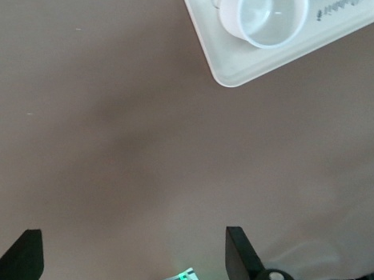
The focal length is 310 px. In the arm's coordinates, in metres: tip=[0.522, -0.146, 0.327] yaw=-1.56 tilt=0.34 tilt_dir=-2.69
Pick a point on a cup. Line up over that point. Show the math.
Cup: at (267, 8)
Going straight down, the gripper lands at: (114, 76)
Offset right in the image ≈ 0.237 m
Offset up in the image ≈ 0.090 m
Image right, in the arm's axes = (cos(yaw), sin(yaw)) = (cos(-1.56), sin(-1.56)) = (0.011, -1.000)
Image up, in the arm's axes = (-sin(yaw), cos(yaw)) = (1.000, 0.011)
Move = offset right × image right + offset up × image up = 0.237 × (0.011, -1.000) + 0.090 × (1.000, 0.011) = (0.093, -0.236) m
New position = tip + move = (0.522, -0.146) + (0.093, -0.236) = (0.615, -0.382) m
Distance to move = √(0.093² + (-0.236)²) = 0.254 m
Lined up to begin with (within 0.02 m)? 0.254 ≥ 0.02, so no
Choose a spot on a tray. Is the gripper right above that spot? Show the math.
Tray: at (237, 71)
Going straight down, the gripper lands at: (114, 76)
Offset right in the image ≈ 0.194 m
Offset up in the image ≈ -0.004 m
Image right, in the arm's axes = (cos(yaw), sin(yaw)) = (cos(-1.56), sin(-1.56)) = (0.011, -1.000)
Image up, in the arm's axes = (-sin(yaw), cos(yaw)) = (1.000, 0.011)
Move = offset right × image right + offset up × image up = 0.194 × (0.011, -1.000) + (-0.004) × (1.000, 0.011) = (-0.002, -0.194) m
New position = tip + move = (0.522, -0.146) + (-0.002, -0.194) = (0.520, -0.340) m
Distance to move = √((-0.002)² + (-0.194)²) = 0.194 m
Lined up (within 0.02 m)? 0.194 ≥ 0.02, so no
